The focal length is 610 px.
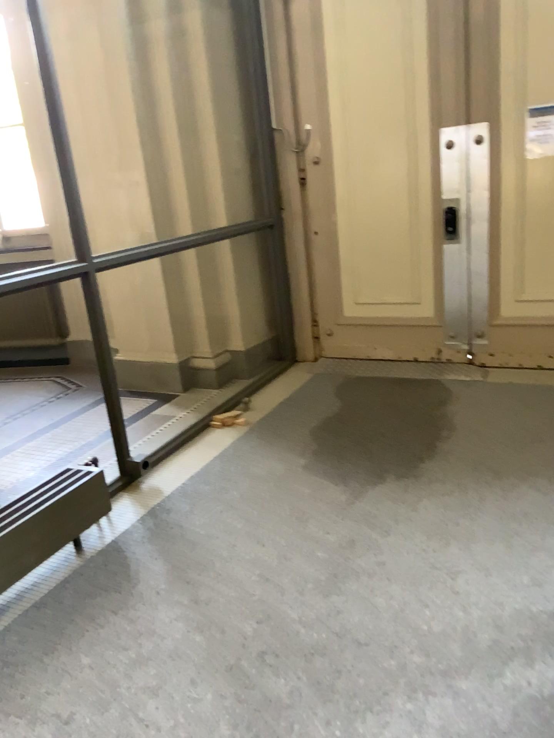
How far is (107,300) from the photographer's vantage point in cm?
463

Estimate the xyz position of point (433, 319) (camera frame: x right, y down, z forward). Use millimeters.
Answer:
(1110, -336, 4398)

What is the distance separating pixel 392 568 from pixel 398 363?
2.42 metres

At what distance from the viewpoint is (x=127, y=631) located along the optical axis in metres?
2.11

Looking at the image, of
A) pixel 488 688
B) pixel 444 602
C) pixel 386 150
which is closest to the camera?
pixel 488 688

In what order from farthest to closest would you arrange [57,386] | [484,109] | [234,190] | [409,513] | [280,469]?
1. [57,386]
2. [234,190]
3. [484,109]
4. [280,469]
5. [409,513]

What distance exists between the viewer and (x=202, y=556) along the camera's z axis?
2.50 meters

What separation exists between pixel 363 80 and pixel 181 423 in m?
2.57

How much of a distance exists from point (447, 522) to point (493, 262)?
2135 mm

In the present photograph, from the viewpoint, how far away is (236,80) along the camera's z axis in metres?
4.35

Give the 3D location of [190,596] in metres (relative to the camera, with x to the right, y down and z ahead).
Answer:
(-0.32, 0.85, 2.26)

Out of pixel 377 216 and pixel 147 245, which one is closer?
pixel 147 245

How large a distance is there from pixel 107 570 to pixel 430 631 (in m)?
1.28

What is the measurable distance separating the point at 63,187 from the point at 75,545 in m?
1.58

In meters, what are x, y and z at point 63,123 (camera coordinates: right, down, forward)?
(-0.95, -1.08, 2.72)

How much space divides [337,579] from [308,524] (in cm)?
40

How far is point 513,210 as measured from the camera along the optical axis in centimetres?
391

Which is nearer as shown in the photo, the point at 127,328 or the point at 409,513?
the point at 409,513

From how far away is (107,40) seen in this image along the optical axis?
13.1 feet

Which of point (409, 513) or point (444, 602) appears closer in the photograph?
point (444, 602)

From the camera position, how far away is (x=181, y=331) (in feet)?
14.7

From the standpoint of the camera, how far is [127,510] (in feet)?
9.64

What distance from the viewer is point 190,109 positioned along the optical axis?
413cm
